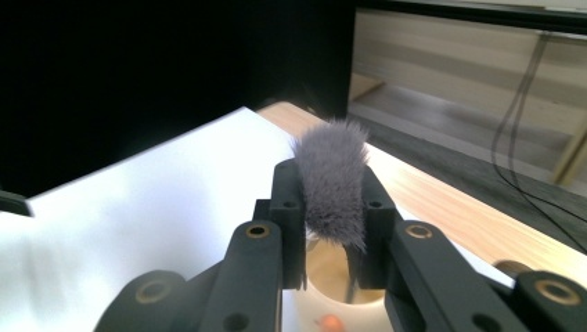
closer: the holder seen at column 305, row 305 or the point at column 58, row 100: holder seen at column 305, row 305
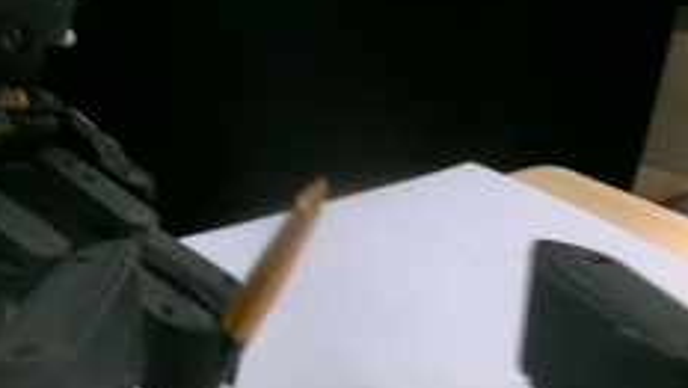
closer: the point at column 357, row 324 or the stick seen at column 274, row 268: stick seen at column 274, row 268
